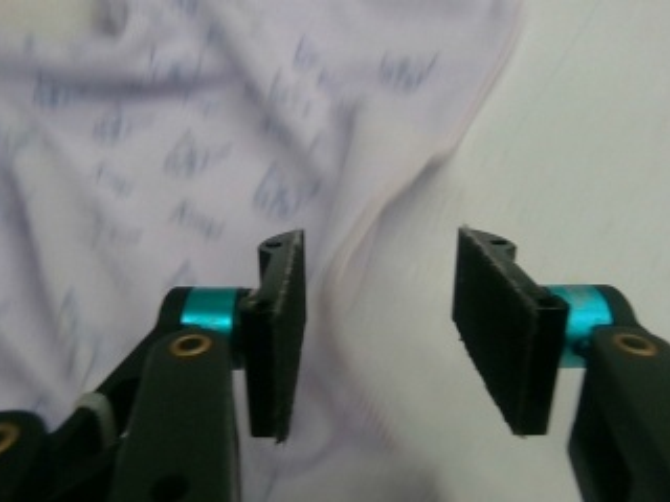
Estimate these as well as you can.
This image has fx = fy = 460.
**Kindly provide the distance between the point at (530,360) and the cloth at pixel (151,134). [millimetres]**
221 millimetres

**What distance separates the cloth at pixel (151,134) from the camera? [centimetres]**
23.6 centimetres

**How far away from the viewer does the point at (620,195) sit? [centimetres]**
18.5 centimetres

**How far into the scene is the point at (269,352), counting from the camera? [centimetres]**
7.4 centimetres

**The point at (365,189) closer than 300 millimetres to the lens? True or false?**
True

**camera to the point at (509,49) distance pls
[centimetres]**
24.9 centimetres

